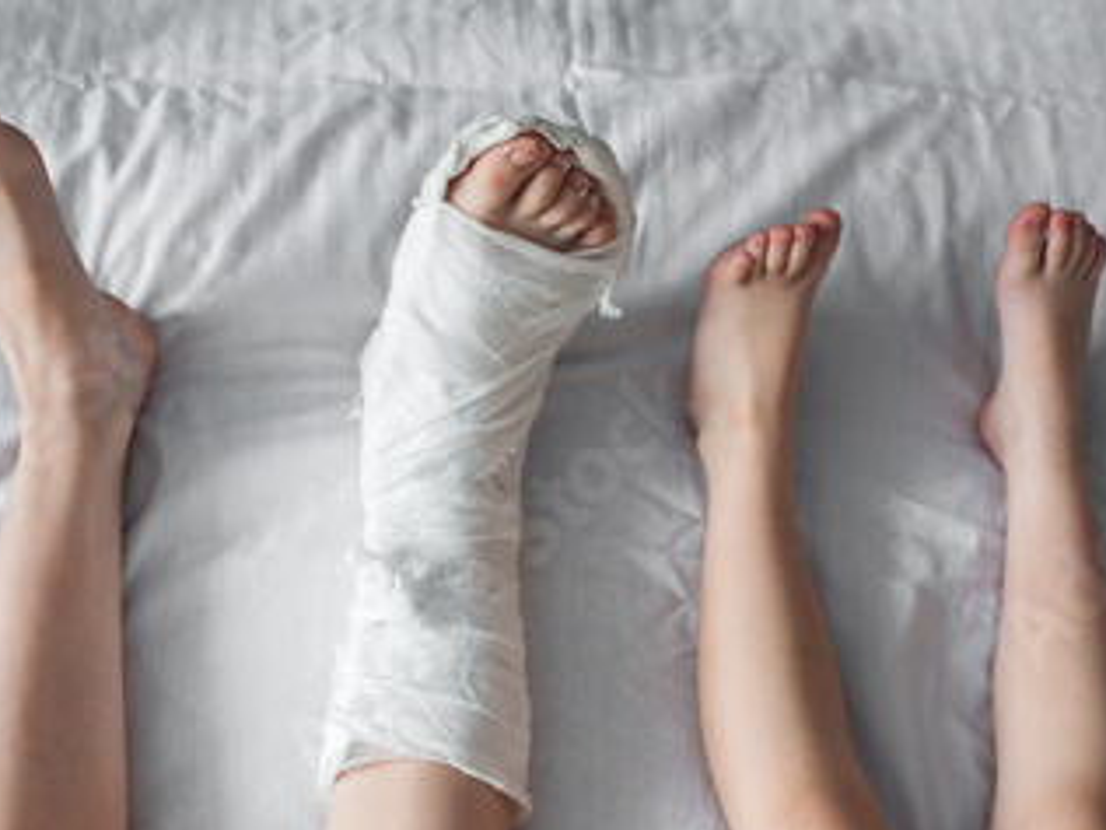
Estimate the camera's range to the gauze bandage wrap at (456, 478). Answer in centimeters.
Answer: Approximately 71.9 cm.
